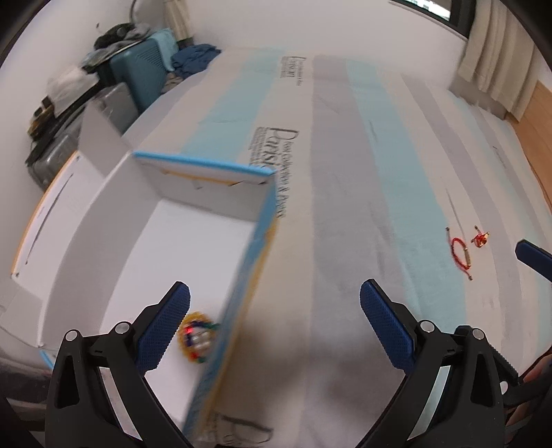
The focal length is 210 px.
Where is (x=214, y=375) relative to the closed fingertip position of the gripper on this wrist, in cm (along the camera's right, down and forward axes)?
(-6.1, 11.6, 3.9)

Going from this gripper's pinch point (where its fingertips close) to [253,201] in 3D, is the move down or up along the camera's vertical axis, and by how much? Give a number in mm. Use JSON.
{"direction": "up", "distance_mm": 68}

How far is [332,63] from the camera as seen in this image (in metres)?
0.707

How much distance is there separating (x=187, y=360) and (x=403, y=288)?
327mm

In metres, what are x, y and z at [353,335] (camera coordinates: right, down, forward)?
(0.105, 0.145, 0.242)

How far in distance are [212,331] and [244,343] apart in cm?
4.4

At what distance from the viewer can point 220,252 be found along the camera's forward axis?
11.84 inches

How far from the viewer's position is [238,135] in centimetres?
46.4

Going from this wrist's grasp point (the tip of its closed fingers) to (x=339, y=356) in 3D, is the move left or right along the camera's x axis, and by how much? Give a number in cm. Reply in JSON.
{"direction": "right", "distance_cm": 8.4}

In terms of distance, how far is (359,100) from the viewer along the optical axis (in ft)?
1.908

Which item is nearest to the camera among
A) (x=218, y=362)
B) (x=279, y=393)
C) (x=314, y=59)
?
(x=218, y=362)

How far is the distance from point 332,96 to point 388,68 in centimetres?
55.5

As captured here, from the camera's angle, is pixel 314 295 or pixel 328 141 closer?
pixel 314 295

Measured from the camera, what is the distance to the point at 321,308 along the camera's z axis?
262 millimetres

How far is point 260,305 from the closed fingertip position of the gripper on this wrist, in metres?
0.152

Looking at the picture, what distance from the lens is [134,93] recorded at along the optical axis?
569mm

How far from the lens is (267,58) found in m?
0.714

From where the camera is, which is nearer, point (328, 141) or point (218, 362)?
point (218, 362)

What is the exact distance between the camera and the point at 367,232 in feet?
1.062

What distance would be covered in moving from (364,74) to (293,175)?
0.726 meters

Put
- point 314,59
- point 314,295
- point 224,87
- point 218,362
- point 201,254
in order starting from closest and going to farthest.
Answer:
point 218,362 < point 314,295 < point 201,254 < point 224,87 < point 314,59

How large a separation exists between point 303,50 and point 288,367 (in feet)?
3.796

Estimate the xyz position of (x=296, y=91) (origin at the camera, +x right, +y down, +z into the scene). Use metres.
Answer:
(0.072, -0.451, 0.601)

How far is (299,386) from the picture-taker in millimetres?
208

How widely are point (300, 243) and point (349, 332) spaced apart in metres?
0.146

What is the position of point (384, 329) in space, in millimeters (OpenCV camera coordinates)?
(49, 46, 78)
